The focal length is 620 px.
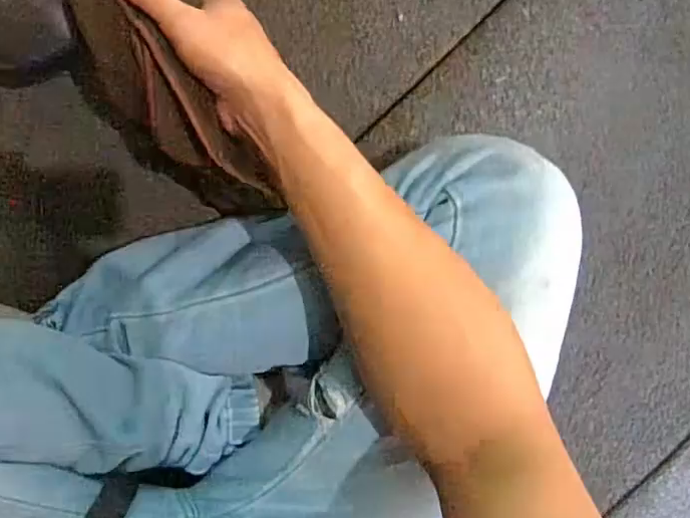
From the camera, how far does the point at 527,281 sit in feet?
1.256

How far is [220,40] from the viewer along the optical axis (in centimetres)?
33.0

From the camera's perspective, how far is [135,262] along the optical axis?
0.463 m

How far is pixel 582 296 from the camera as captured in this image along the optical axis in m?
0.555

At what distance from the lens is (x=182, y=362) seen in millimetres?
454

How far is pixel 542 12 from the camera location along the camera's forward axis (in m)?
0.487

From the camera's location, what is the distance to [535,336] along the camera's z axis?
1.309 ft

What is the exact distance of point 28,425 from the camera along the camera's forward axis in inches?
15.12
